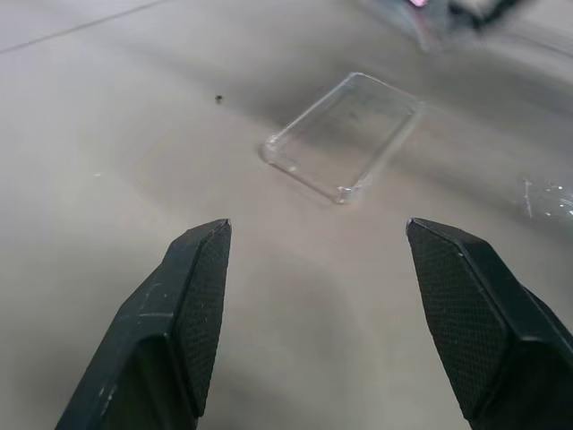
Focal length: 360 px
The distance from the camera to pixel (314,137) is 0.207 m.
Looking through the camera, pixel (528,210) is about 0.192 m away.
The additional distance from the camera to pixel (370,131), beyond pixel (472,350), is 0.151 m.
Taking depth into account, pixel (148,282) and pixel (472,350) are 0.064 m apart.
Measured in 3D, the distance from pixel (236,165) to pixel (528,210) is 0.161 m.
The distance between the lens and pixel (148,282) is 0.067 m.
